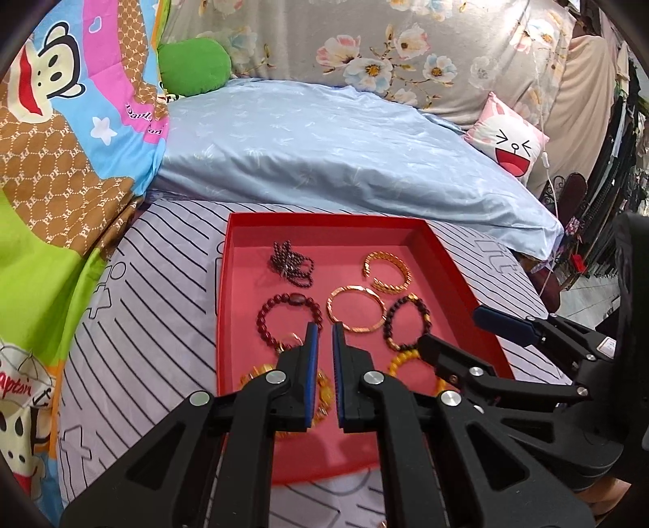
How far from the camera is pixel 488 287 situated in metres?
0.312

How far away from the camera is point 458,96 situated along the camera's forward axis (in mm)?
899

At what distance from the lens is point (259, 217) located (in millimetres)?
254

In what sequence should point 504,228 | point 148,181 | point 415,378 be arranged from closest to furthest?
point 415,378 → point 148,181 → point 504,228

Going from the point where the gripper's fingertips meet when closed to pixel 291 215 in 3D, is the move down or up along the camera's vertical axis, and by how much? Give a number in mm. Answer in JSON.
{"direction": "up", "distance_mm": 86}

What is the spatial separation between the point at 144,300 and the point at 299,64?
1099mm

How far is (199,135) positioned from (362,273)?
0.398 metres

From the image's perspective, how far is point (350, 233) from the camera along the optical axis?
0.973 feet

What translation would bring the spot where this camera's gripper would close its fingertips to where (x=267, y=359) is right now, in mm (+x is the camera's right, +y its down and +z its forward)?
(-48, 46, 67)

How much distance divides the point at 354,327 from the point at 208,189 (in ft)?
1.109

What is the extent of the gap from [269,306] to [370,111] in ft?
2.769

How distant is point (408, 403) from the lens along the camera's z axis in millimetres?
64

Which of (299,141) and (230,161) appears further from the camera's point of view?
(299,141)

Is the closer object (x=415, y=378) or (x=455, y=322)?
(x=415, y=378)

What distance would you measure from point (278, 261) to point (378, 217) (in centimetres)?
12.7

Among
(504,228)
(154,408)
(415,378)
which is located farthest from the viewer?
(504,228)

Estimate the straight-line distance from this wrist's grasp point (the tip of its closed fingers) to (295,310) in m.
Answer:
0.110

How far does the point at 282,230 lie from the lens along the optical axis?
0.273 meters

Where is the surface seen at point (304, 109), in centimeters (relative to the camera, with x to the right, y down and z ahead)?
(-5.7, -45.2, 62.9)

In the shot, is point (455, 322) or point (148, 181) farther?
point (148, 181)

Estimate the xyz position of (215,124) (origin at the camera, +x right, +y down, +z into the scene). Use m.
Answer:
(-0.239, -0.307, 0.450)

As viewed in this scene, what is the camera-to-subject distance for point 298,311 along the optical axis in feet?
0.776

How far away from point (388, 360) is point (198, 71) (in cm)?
102.8

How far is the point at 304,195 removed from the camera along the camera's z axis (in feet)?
1.418

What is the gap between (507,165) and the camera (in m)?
0.841

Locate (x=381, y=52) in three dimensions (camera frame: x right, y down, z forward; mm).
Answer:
(249, -922, 776)

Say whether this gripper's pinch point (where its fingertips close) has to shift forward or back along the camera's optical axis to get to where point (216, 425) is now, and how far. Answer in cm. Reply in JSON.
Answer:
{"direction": "back", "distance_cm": 7.0}
